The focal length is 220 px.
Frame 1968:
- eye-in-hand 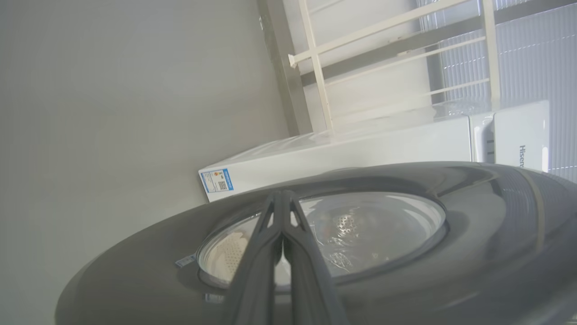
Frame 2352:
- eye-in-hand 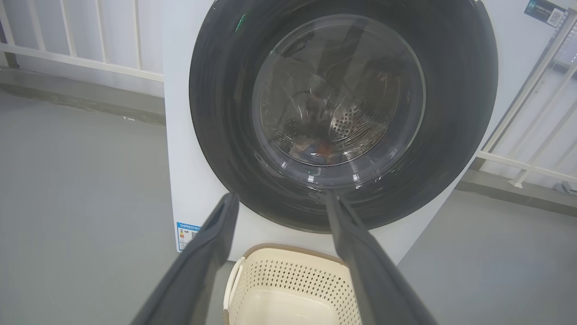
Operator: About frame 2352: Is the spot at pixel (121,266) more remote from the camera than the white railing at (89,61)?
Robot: No.
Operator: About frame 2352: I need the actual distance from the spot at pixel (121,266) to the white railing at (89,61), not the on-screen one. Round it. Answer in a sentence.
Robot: The distance is about 100 centimeters.
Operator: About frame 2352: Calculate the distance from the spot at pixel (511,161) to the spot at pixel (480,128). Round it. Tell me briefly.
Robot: Somewhere around 133 centimeters.
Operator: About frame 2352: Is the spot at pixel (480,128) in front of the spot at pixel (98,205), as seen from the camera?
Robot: Yes.
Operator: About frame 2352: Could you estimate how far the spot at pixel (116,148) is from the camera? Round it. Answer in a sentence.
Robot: The spot at pixel (116,148) sits about 87 centimeters away.
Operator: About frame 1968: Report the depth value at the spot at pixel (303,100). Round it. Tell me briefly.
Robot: Roughly 124 centimeters from the viewpoint.
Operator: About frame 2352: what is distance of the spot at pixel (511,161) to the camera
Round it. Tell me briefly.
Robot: 122 centimeters or so.
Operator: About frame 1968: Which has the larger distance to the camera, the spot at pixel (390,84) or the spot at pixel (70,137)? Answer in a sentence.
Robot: I'd go with the spot at pixel (390,84).
